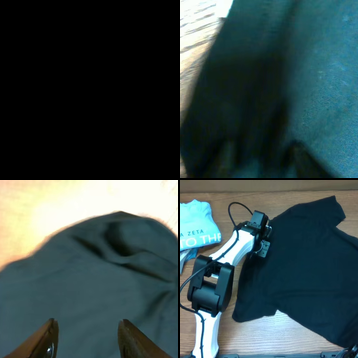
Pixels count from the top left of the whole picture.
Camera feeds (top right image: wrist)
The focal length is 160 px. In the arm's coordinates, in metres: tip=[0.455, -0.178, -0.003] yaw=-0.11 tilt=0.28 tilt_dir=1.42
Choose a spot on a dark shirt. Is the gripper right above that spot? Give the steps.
Dark shirt: pixel (342, 89)
Spot straight below the gripper: (262, 144)
Error right in the picture ≈ 0.048 m
Error up in the picture ≈ 0.034 m
Picture right, in the arm's axes = (cos(yaw), sin(yaw)) = (cos(-0.11), sin(-0.11)) = (0.994, -0.110)
Picture up, in the arm's axes = (-sin(yaw), cos(yaw)) = (0.110, 0.994)
Move = error right × picture right + error up × picture up = 0.048 × (0.994, -0.110) + 0.034 × (0.110, 0.994) = (0.051, 0.029) m
Goal = tip + move = (0.455, -0.178) + (0.051, 0.029) = (0.506, -0.149) m
Distance to move = √(0.051² + 0.029²) = 0.059 m
Lined up (within 0.02 m)? 0.059 ≥ 0.02, so no
